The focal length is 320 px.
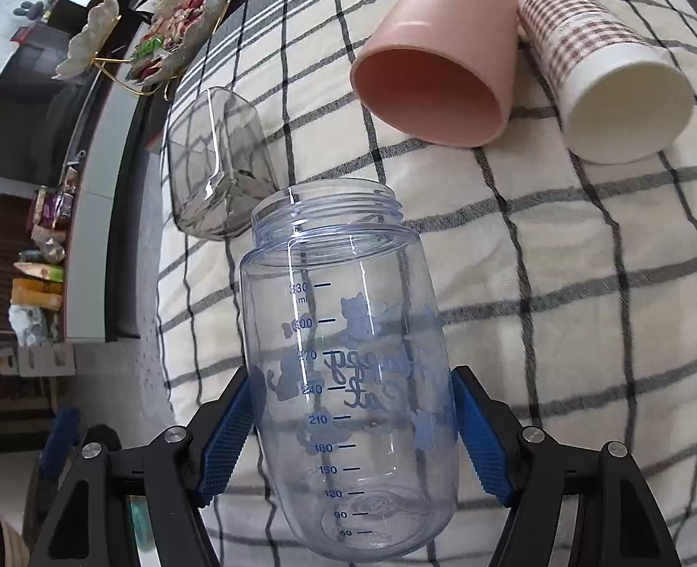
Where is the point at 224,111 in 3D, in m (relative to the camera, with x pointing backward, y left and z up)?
(-0.175, 0.082, 0.114)

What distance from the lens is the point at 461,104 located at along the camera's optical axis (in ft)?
0.423

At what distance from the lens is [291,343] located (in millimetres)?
81

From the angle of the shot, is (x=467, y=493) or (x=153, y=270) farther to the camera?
(x=153, y=270)

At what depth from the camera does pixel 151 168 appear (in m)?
1.330

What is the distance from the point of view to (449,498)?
0.080 meters

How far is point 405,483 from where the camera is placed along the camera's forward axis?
0.243 feet

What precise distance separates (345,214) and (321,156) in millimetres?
122

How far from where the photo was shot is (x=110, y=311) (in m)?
1.098

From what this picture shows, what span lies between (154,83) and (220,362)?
21.29 inches

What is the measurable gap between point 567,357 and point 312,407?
116 mm

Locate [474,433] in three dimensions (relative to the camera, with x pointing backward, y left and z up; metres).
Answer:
(-0.080, -0.037, -0.044)

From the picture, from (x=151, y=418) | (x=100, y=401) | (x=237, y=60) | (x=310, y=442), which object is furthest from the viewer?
(x=100, y=401)

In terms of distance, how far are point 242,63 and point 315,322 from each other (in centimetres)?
30.0

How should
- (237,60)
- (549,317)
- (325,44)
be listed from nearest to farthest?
(549,317) → (325,44) → (237,60)

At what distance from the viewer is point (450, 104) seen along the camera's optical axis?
132mm

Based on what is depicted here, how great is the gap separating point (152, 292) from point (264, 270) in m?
1.365

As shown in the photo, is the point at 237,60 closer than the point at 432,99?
No

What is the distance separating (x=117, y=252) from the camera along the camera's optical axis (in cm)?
116.4

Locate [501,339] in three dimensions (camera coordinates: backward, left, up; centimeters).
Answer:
(-13.2, -7.0, -2.6)

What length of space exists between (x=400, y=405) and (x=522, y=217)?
0.107 metres

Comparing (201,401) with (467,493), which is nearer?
(467,493)

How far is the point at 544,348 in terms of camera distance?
122mm
